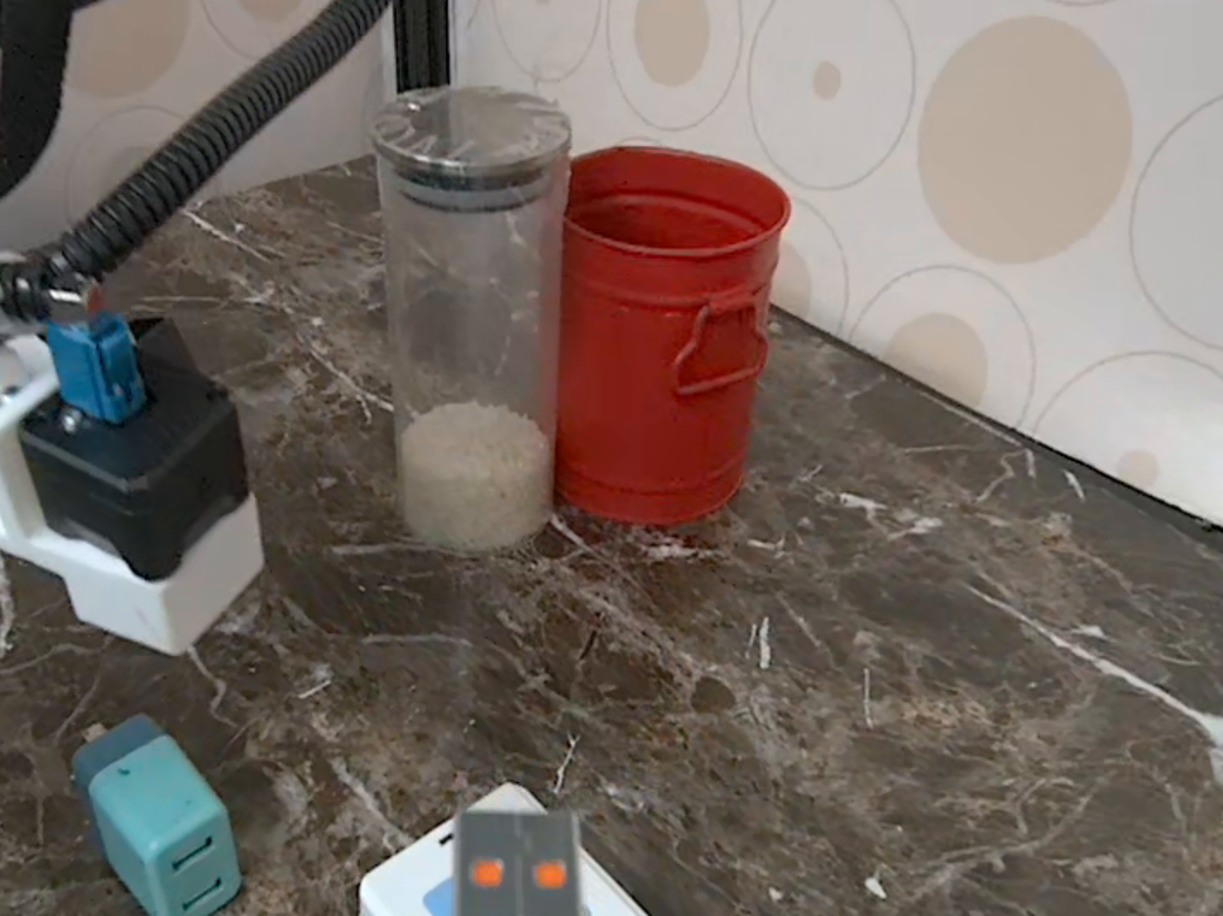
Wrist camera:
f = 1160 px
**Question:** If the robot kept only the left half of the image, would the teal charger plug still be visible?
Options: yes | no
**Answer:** yes

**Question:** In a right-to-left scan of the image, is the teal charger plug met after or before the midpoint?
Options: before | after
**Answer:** after

